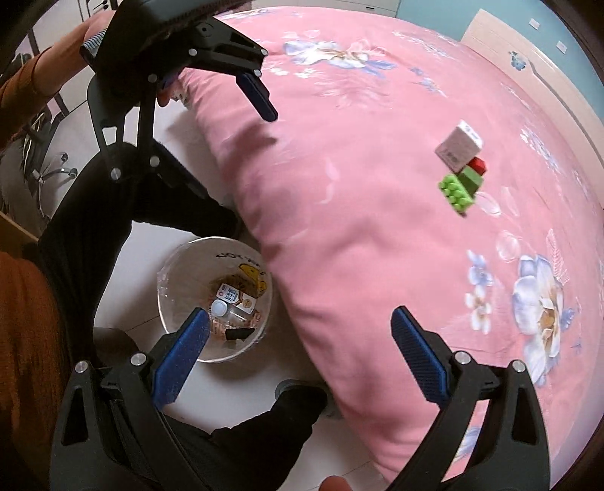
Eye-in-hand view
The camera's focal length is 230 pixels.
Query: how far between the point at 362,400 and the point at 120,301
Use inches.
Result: 34.0 in
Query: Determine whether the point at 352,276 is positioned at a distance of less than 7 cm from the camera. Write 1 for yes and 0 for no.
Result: 0
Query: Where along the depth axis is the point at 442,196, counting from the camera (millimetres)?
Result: 217 mm
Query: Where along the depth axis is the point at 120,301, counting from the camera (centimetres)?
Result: 64.8 cm
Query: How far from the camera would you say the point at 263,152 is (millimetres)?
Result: 209 mm
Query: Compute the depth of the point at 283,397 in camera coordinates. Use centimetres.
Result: 49.2 cm
